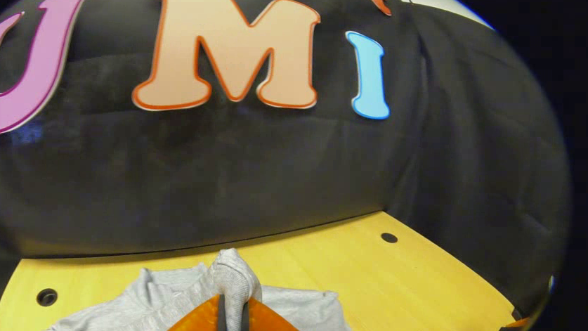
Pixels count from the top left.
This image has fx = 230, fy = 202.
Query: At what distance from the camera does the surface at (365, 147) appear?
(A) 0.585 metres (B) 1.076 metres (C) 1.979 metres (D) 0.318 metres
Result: (A)
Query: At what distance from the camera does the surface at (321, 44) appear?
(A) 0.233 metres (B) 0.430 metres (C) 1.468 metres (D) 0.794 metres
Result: (B)
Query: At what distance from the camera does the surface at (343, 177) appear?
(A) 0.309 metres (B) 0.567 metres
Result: (B)
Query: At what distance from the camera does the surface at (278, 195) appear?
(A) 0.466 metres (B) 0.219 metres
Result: (A)
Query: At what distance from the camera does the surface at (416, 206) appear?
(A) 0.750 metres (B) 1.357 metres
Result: (A)
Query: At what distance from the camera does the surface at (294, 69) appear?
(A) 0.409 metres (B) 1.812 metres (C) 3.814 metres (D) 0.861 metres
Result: (A)
